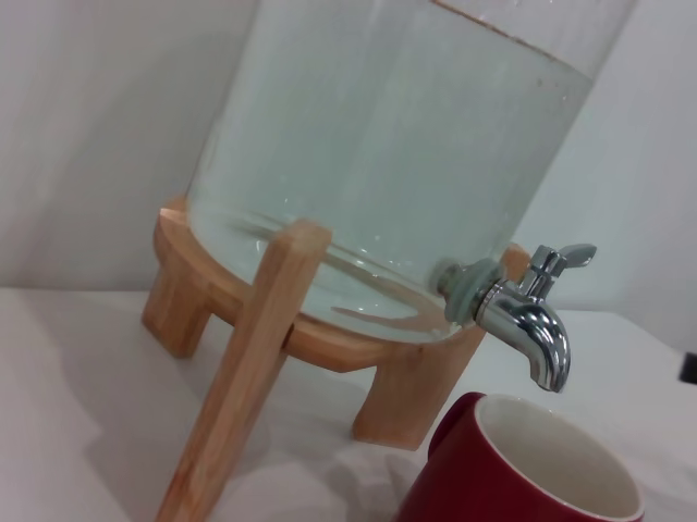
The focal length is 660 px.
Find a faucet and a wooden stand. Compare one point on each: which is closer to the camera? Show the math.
Faucet: pixel (509, 309), depth ≈ 26.9 cm
Wooden stand: pixel (417, 375), depth ≈ 36.2 cm
Compare the depths: 26.9 < 36.2
Closer to the camera: faucet
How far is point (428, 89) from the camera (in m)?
0.247
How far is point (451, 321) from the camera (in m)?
0.286
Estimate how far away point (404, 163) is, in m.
0.261
